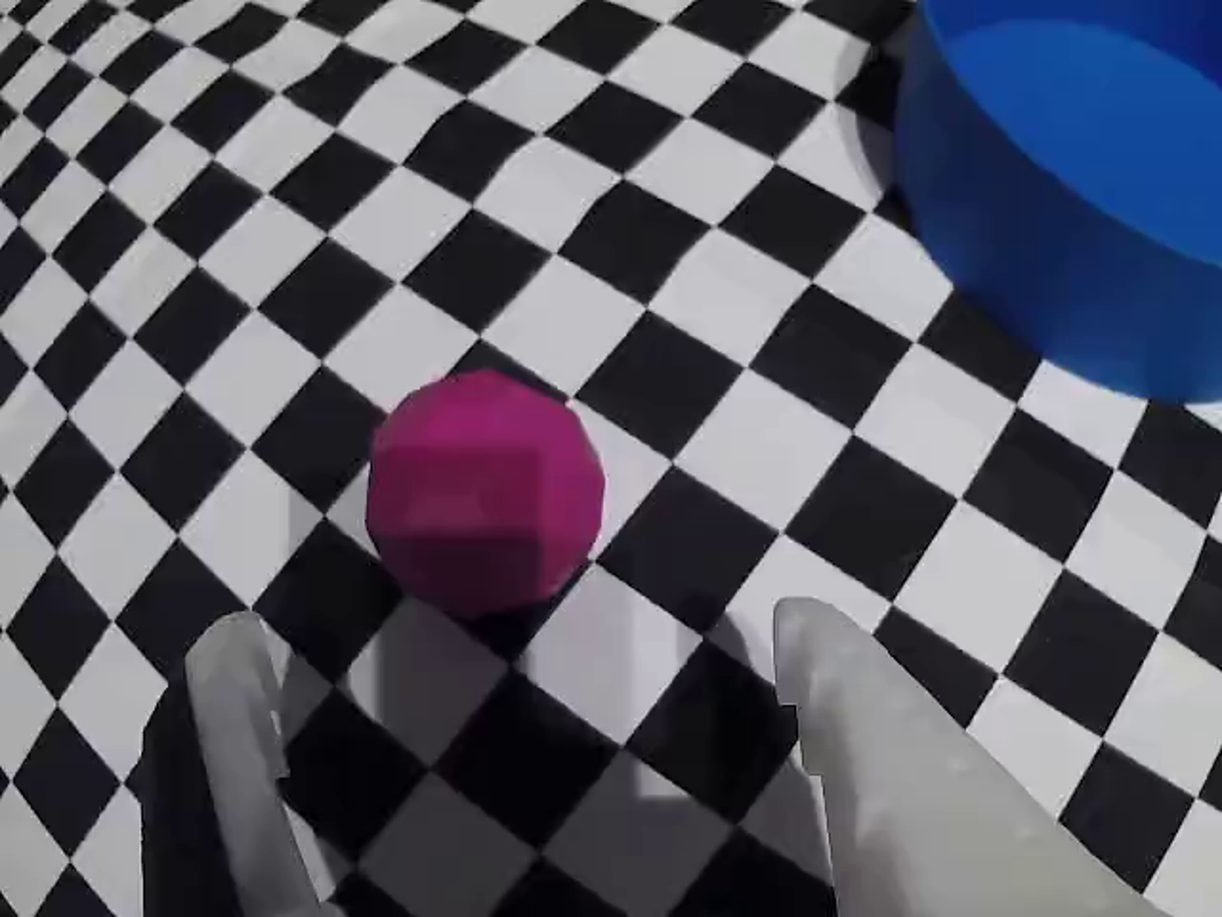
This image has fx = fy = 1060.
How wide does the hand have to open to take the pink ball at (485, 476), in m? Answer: Around 0.03 metres across.
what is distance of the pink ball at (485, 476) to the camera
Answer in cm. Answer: It's 13 centimetres away.
